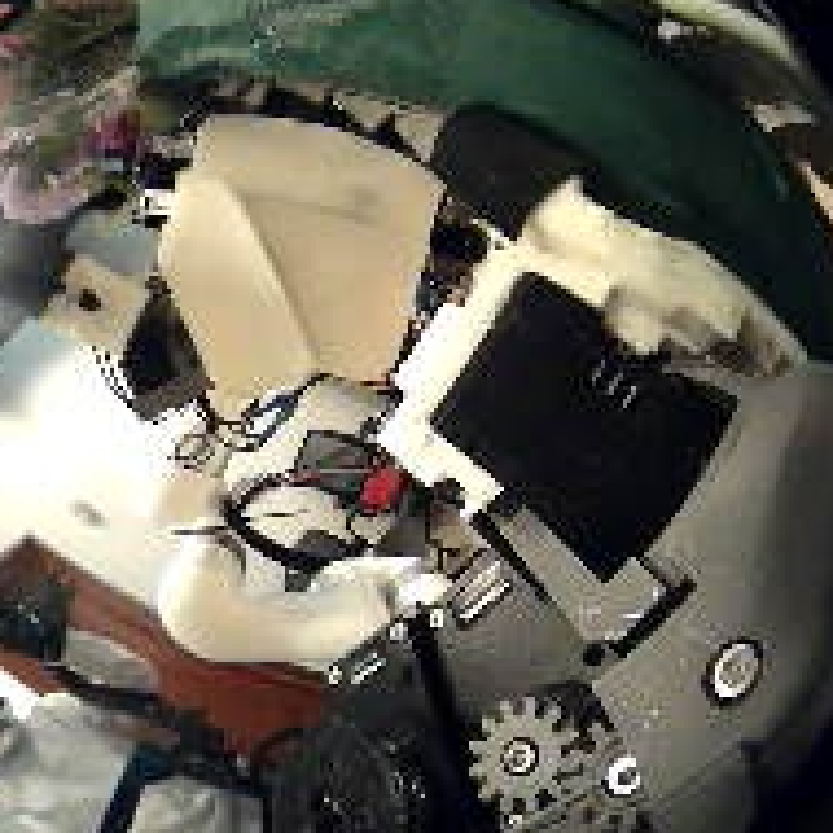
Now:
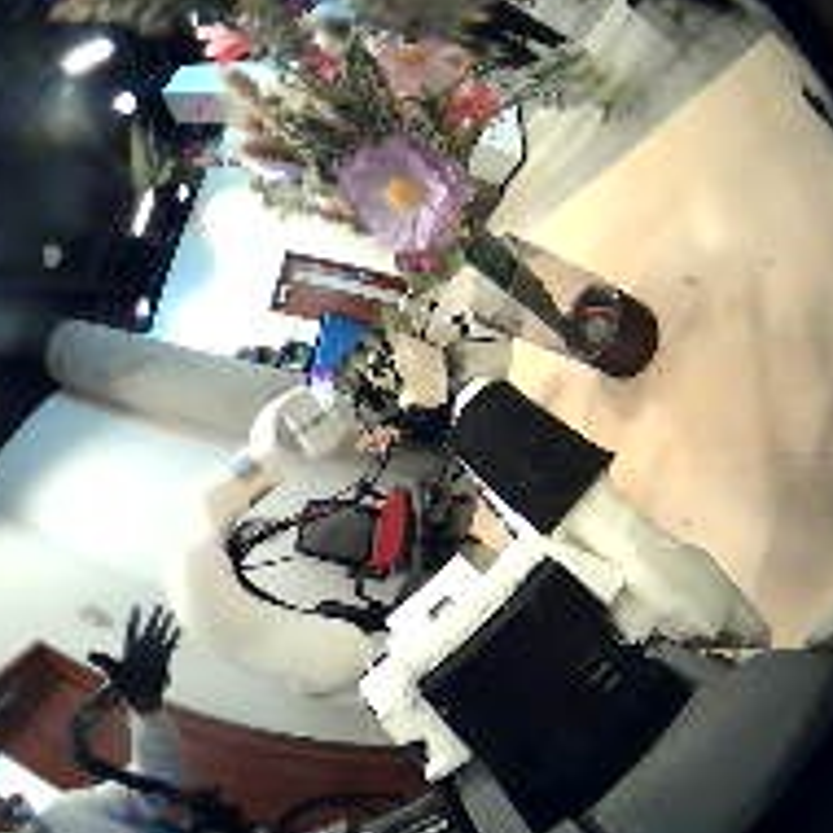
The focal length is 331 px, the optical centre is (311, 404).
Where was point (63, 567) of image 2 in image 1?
[60, 461]
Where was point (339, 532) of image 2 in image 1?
[333, 457]
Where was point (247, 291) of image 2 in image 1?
hidden
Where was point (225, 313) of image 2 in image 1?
hidden
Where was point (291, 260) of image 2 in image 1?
hidden
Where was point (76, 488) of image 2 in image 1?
[81, 383]
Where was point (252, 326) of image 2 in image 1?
hidden
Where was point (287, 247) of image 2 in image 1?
hidden
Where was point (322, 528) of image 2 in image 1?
[319, 455]
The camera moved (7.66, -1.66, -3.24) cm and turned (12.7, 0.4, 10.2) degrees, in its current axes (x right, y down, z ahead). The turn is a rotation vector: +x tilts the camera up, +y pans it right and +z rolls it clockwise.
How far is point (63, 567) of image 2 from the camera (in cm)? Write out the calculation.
Match in image 1: (60, 461)
Lens distortion: too large to triangulate
Depth: about 153.8 cm
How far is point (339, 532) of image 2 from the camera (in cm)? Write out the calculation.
Match in image 1: (333, 457)
Lens distortion: small
Corrected for the turn = (333, 457) rotated by (-12.7, -0.4, -10.2) degrees = (348, 531)
Parallax in x = 348 - 339 = 9 px, too small to triangulate
Depth: about 218.0 cm
